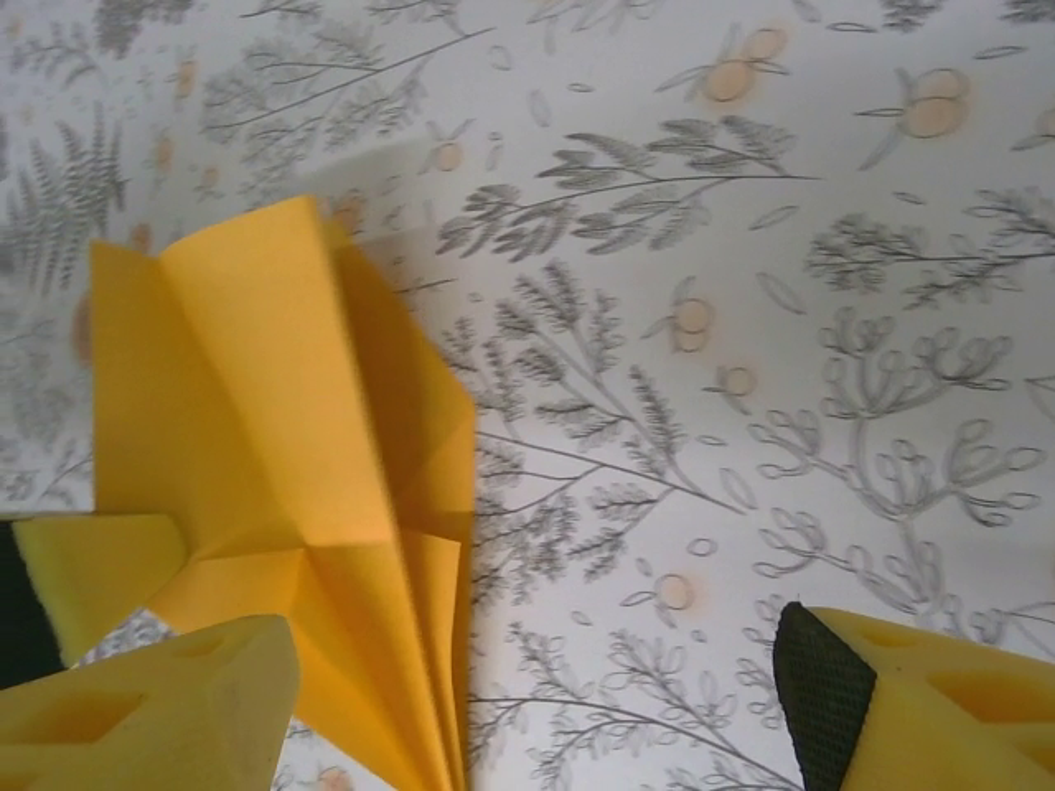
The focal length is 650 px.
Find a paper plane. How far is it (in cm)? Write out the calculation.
Position in the image: (272, 462)
Edge pixels: (96, 501), (471, 491)
Apparent span = sqrt((471 - 96)^2 + (501 - 491)^2) = 375 px
Real span: about 10.1 cm
Depth = focal length * real span / apparent span = 650 * 10.1 / 375 = 17.5 cm
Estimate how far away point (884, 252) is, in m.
0.142
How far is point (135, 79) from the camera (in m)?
0.314
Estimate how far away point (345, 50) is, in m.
0.237
